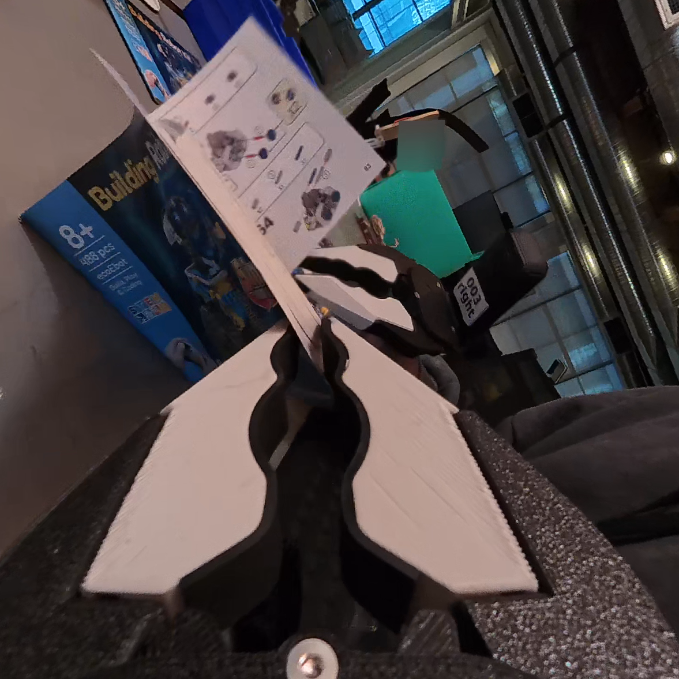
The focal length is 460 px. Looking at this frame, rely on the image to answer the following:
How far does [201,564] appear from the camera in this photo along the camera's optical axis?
63mm

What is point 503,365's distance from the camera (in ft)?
5.606

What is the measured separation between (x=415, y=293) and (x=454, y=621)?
0.320 m

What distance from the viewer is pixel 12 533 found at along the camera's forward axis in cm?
15.4

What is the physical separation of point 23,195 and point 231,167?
0.376ft

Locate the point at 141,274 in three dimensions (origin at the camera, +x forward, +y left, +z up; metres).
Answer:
(0.237, 0.103, 0.032)

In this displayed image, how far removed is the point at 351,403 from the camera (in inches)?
4.03

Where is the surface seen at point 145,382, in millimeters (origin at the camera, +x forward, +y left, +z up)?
(251, 109, -25)

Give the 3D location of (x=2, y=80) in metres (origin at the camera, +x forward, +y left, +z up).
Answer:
(0.258, 0.188, 0.142)

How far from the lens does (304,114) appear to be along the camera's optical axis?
24.5 cm

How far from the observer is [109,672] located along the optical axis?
0.048m

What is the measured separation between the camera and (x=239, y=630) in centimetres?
20.2

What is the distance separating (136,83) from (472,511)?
0.468 meters

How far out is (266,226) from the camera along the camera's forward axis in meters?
0.198

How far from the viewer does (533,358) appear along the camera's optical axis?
1669 mm
